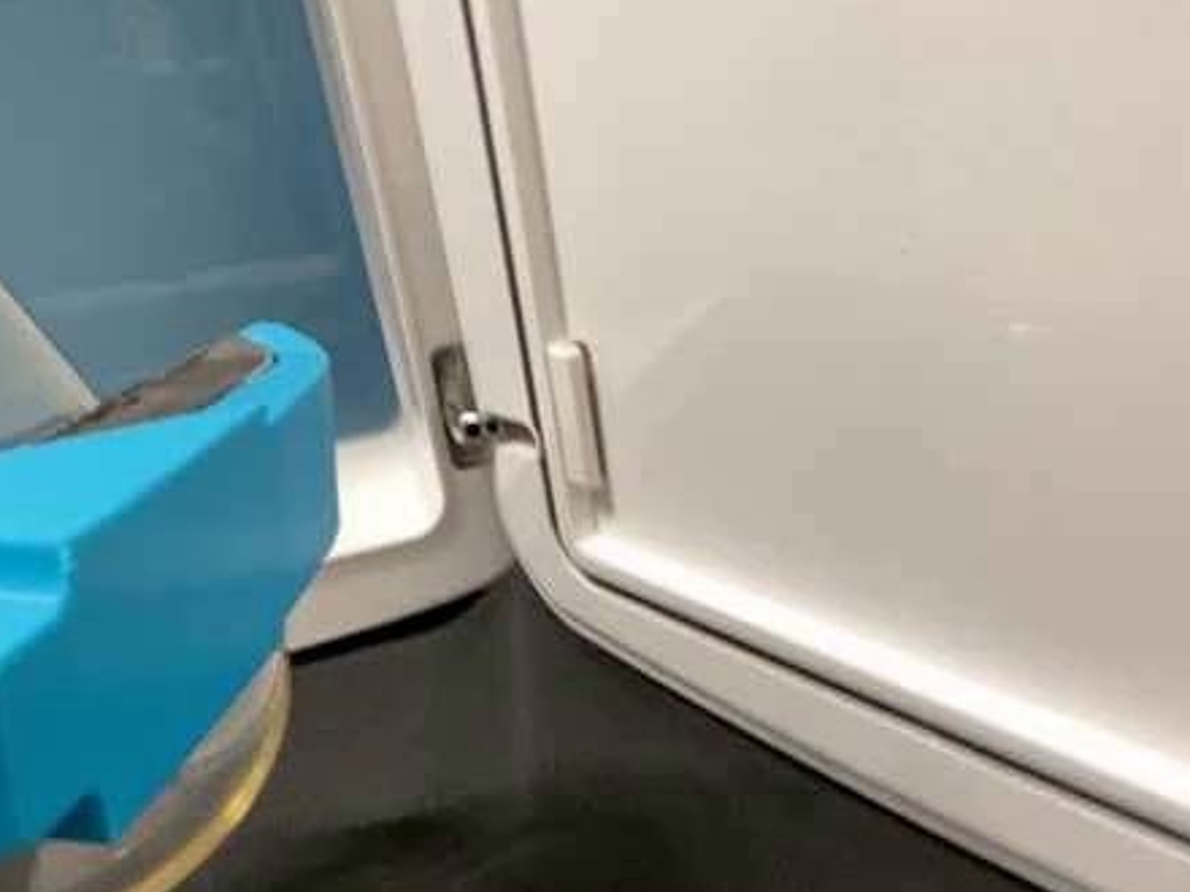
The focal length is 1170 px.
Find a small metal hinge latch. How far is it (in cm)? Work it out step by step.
Position in the image: (474, 428)
Edges: (456, 347), (494, 448)
Span in pixels = sqrt((494 - 456)**2 + (448 - 347)**2) = 108 px
Actual span ~ 2.9 cm
Distance = focal length * actual span / span in pixels = 1170 * 2.9 / 108 = 31.4 cm
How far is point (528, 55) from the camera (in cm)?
23.7
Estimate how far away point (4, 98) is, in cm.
44.1
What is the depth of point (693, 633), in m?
0.260
